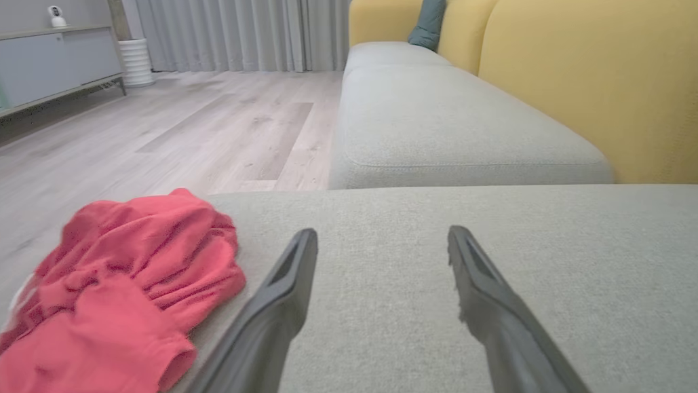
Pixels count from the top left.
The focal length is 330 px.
Please report the distance between the lens and pixel column 173, row 87. Answer in a sentence. I'd say 2.93 m.
Please report the distance between the lens and pixel column 324, row 30. Answer in a sentence. I'd say 3.45 m.
Please report the distance between the lens and pixel column 425, row 9. Answer in a sentence. I'd say 2.22 m.
Please report the distance between the lens and pixel column 491, row 125. Answer in a sentence. I'd say 0.68 m.
Please report the distance between the lens and pixel column 310, row 2. Answer in a sentence. I'd say 3.33 m.
Please report the distance between the lens and pixel column 576, row 32. Answer in a sentence. I'd say 0.78 m.
From the camera, how far is pixel column 186, row 156? Answer in a sentence. Pixel column 186, row 156 sits about 1.55 m away.
